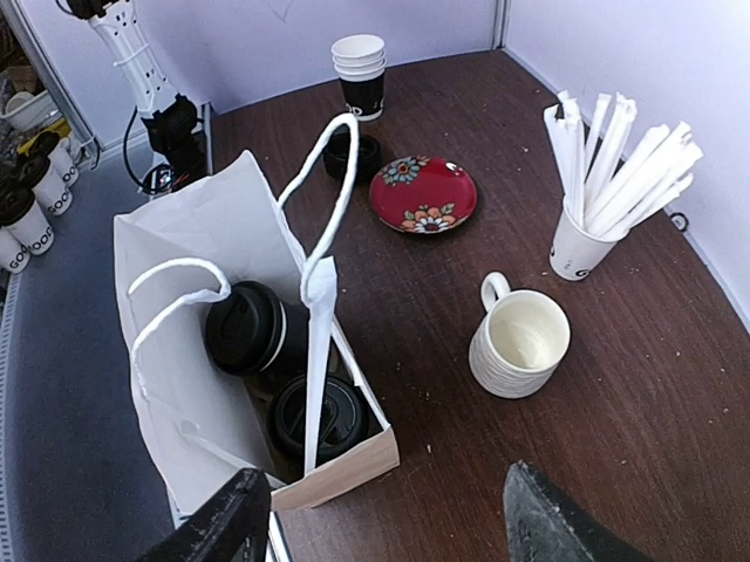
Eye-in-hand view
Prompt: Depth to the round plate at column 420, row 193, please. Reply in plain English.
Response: Roughly 57.9 cm from the viewpoint.

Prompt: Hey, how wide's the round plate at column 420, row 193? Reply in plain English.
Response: My estimate is 15.5 cm.

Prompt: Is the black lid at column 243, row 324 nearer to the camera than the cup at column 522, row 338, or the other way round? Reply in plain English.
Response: The black lid, I think.

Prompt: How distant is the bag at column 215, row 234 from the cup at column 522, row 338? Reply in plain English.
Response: Roughly 34.1 cm.

